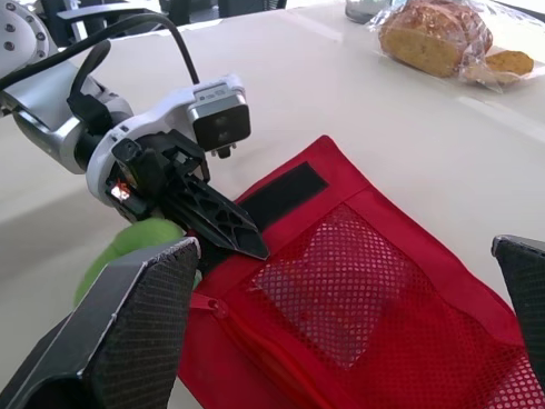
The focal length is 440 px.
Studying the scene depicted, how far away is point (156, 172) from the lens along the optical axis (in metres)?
0.267

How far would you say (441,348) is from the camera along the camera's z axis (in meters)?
0.240

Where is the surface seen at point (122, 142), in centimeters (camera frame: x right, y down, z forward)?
(-9.1, -3.7, 27.3)

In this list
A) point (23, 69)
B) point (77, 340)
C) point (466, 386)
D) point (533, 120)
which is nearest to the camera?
point (77, 340)

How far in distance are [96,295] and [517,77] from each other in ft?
1.843

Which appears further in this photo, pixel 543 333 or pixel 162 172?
pixel 162 172

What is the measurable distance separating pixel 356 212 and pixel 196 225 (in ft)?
0.376

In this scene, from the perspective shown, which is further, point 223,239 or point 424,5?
point 424,5

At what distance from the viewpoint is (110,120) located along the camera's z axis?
0.296 meters

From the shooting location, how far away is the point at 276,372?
23.0 centimetres

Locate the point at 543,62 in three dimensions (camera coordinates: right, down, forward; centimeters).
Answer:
(34.6, -18.1, 53.7)

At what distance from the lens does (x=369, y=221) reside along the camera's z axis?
1.003 ft

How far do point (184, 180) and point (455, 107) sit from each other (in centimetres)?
36.2

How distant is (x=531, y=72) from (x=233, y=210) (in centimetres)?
44.1

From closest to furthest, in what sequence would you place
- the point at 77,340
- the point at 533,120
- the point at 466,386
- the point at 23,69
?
the point at 77,340, the point at 466,386, the point at 23,69, the point at 533,120

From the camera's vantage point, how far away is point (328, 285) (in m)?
0.269

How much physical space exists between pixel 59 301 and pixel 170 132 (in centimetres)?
13.2

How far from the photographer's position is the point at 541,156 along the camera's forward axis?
0.418 m

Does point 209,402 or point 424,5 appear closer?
point 209,402

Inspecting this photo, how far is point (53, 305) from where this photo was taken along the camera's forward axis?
286 millimetres

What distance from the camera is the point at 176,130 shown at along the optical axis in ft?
0.968

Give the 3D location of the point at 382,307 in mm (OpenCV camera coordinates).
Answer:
(68, 63, 260)

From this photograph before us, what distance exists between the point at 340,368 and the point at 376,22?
1.685 feet
